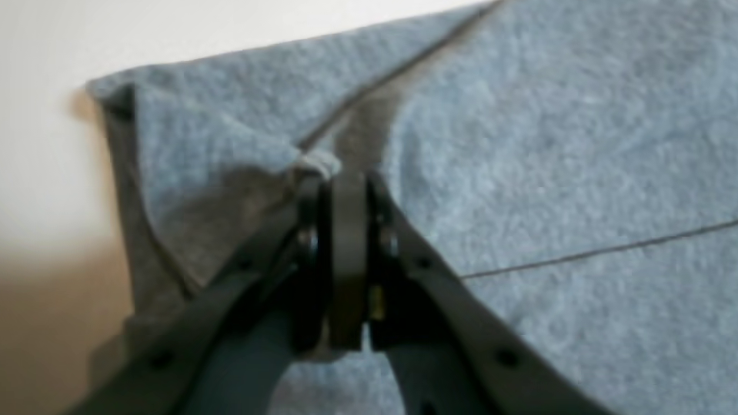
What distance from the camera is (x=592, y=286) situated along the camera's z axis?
17.4 cm

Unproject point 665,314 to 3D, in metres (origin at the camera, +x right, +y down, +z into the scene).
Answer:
(0.121, 0.044, 0.178)

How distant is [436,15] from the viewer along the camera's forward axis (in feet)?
0.533

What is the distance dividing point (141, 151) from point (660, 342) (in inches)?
8.37

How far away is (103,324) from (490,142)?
15.6 cm

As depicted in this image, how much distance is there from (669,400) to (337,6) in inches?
8.11

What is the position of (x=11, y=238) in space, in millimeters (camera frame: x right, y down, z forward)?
(-125, 11, 136)

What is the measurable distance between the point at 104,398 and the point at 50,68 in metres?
0.136

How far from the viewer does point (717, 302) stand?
0.181m

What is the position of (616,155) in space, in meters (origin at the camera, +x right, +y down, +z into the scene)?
(0.099, -0.020, 0.176)

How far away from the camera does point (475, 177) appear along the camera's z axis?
16.2cm

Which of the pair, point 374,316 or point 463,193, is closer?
point 374,316

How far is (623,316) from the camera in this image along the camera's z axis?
176 millimetres

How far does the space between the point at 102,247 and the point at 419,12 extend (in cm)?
14.3

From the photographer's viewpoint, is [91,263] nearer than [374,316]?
No

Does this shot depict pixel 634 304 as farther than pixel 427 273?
Yes

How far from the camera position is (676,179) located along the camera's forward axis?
18.0 centimetres

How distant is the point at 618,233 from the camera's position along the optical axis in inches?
6.91

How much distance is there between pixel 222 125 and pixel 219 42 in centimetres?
3.5

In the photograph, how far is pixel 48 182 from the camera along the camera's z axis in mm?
138

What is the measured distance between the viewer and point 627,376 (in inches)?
6.87
